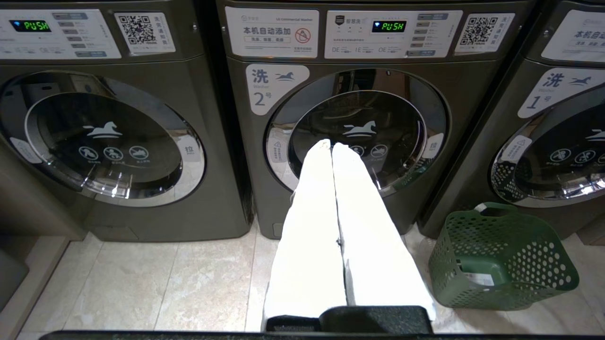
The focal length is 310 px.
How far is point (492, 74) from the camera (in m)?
0.778
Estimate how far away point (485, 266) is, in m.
1.313
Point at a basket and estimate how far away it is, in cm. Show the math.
Position in the image: (501, 257)
Edges: (504, 204), (504, 310)
Size in the image = 310 − 204 = 106 px
True size ≈ 40.2 cm
Distance from the camera = focal length × true size ÷ size in the image = 310 × 40.2 ÷ 106 = 117.6 cm
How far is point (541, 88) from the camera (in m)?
0.774
